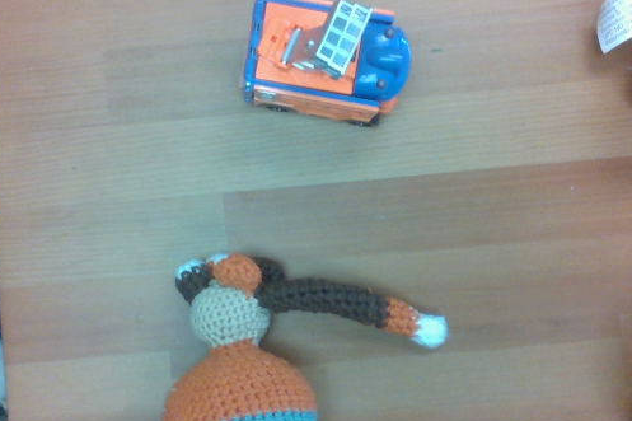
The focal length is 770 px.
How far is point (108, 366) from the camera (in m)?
0.44
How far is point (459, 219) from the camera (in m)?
0.44
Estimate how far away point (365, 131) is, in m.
0.45
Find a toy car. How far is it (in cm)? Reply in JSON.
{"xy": [324, 59], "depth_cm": 37.5}
